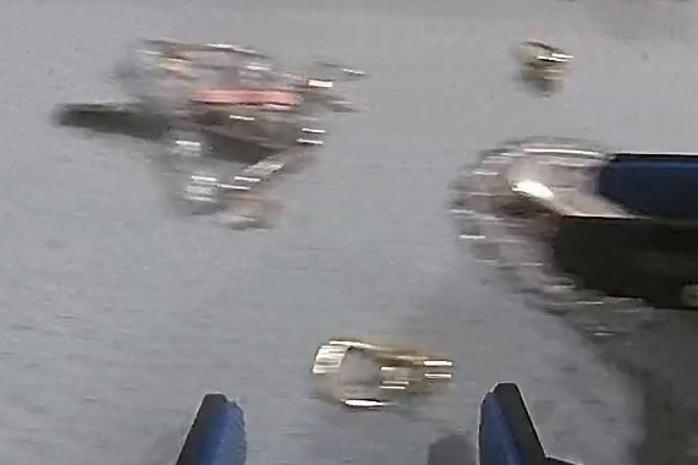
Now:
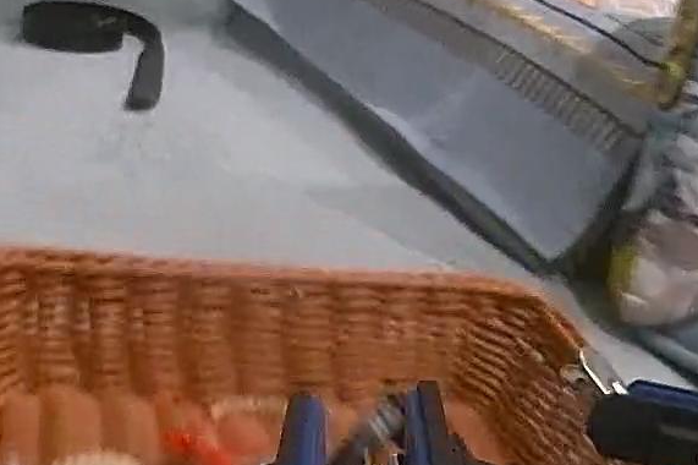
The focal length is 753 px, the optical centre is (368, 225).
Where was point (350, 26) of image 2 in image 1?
out of view
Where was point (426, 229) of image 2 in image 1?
out of view
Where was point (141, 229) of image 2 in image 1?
out of view
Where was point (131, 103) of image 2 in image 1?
out of view
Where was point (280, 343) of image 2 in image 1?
out of view
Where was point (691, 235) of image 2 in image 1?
out of view
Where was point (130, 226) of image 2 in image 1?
out of view
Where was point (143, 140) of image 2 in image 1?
out of view
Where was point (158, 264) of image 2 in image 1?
out of view
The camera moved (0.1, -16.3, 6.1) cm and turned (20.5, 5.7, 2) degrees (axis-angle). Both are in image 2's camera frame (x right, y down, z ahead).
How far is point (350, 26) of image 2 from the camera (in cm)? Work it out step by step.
Match in image 1: out of view, so can't triangulate
Estimated depth ≈ 86.7 cm
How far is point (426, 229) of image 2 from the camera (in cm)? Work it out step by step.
Match in image 1: out of view, so can't triangulate
Estimated depth ≈ 60.5 cm
